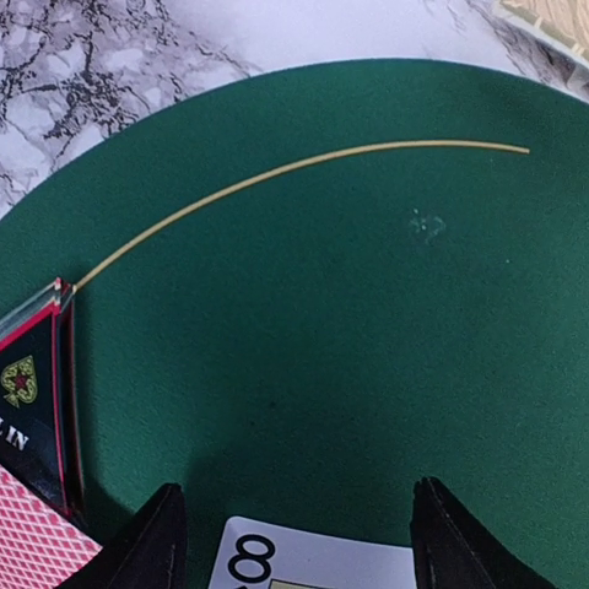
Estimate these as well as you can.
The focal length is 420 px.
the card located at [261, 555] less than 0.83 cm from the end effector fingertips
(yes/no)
no
